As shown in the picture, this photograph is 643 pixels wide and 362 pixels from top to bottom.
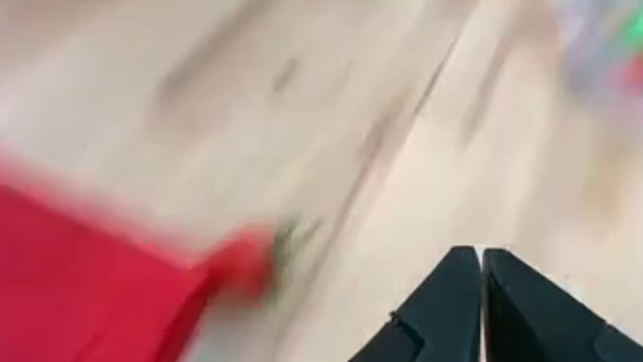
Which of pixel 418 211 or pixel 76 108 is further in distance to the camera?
pixel 418 211

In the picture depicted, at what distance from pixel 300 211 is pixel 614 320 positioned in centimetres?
23.3

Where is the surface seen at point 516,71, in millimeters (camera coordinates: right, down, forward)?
(160, -91, 472)

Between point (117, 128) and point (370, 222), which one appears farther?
point (370, 222)

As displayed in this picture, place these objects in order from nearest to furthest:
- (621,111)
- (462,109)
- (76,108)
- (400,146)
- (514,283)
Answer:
(514,283) < (76,108) < (400,146) < (462,109) < (621,111)

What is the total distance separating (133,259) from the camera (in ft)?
0.89

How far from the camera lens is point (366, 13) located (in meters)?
0.43

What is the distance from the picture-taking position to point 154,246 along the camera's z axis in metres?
0.28

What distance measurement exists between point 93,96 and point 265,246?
114 millimetres

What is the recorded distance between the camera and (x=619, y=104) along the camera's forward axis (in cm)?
51.6

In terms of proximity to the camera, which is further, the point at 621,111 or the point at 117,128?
the point at 621,111

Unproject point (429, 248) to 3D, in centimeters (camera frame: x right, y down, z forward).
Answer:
(6.5, 4.0, 35.2)

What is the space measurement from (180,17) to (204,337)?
7.14 inches

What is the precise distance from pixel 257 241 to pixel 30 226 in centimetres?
9.0

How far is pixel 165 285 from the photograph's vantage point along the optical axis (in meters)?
0.27

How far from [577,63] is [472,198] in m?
0.22

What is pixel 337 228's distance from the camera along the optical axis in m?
0.33

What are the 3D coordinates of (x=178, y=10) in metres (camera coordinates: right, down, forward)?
(-0.080, -0.098, 0.359)

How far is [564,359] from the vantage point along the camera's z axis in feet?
0.20

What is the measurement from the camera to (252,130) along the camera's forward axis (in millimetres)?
340

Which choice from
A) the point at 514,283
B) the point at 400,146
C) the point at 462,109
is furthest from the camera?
the point at 462,109

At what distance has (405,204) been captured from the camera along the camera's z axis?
0.36 m

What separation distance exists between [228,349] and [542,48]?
378mm
